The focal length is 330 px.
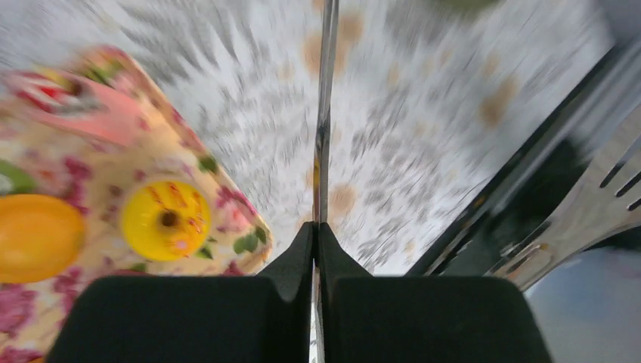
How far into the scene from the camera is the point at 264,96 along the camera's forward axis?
29.9 cm

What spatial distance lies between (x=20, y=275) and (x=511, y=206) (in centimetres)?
47.9

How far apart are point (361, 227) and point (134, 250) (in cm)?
20.6

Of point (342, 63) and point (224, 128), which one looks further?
point (342, 63)

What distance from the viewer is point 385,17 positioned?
1.111ft

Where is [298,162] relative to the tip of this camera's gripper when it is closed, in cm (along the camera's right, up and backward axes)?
(-2.1, 4.1, -16.3)

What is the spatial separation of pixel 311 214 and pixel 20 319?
238mm

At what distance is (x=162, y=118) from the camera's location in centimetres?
26.7

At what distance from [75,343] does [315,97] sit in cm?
30.3

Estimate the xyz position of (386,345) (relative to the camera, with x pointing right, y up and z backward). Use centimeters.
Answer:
(0.6, -1.5, -3.0)

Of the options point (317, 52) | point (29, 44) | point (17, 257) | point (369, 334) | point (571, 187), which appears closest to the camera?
point (369, 334)

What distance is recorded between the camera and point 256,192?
11.79 inches

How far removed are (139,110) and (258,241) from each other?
147mm

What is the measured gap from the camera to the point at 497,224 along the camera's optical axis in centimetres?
39.7

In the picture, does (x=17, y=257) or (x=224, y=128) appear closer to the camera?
(x=17, y=257)

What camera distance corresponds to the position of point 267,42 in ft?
0.977

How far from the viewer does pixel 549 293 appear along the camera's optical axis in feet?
1.437

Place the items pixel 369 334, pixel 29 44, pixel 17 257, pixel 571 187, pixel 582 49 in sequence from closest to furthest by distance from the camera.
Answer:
pixel 369 334, pixel 17 257, pixel 29 44, pixel 571 187, pixel 582 49

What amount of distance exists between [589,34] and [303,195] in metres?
0.471

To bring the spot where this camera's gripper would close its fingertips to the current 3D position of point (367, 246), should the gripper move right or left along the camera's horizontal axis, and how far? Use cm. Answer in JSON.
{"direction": "right", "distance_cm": 5.0}

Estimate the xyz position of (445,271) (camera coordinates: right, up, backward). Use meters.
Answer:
(0.144, -0.101, -0.378)

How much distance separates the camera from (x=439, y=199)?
1.221 ft

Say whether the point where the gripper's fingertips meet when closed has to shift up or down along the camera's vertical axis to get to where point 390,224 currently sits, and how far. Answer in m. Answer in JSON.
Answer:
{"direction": "down", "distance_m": 0.023}

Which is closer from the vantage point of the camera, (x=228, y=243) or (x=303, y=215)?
(x=228, y=243)

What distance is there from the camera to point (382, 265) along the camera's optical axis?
34.9cm

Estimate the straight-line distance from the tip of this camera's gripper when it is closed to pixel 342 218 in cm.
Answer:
18.3

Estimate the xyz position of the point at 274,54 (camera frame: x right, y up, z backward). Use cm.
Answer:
(-4.4, 12.0, -30.0)
